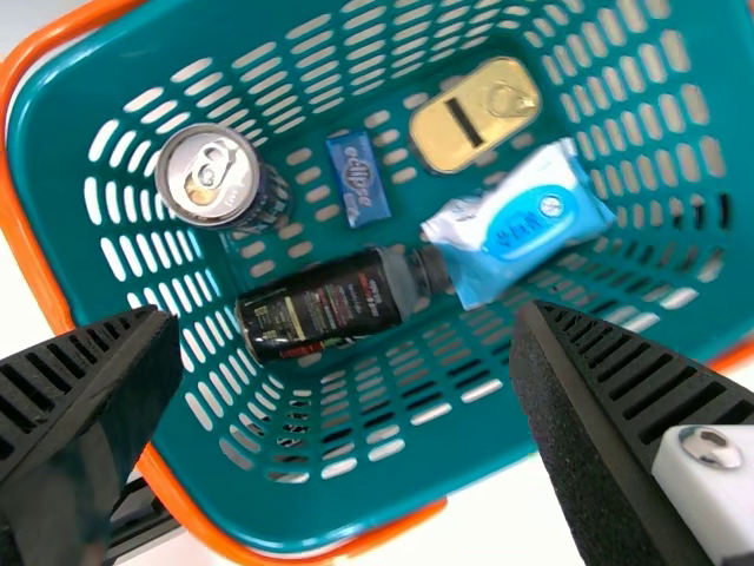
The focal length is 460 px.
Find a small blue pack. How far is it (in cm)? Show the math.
Location: (356, 177)
Edge pixels: (344, 133), (370, 221)
Span in the image = √((370 − 344)² + (221 − 133)²) = 92 px
Real span ≈ 7.3 cm
Distance from the camera = focal length × real span / span in the image = 460 × 7.3 / 92 = 36.5 cm
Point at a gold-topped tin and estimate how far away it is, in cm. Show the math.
Location: (477, 114)
Edge pixels: (420, 152), (529, 78)
Span in the image = √((529 − 420)² + (152 − 78)²) = 132 px
Real span ≈ 10.0 cm
Distance from the camera = focal length × real span / span in the image = 460 × 10.0 / 132 = 34.8 cm
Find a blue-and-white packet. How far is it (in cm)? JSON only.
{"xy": [524, 225], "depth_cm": 35.3}
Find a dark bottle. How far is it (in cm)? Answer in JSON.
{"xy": [324, 309], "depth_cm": 33.6}
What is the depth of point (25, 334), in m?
0.349
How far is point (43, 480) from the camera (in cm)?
6.6
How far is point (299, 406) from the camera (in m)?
0.353
